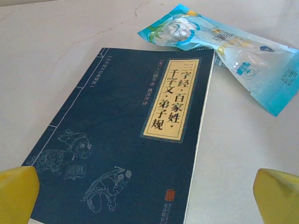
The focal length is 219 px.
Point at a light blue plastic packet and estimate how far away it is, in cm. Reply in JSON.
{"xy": [228, 50], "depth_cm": 22.3}
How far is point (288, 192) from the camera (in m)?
0.074
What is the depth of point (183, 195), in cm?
13.6
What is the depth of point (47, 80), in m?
0.247
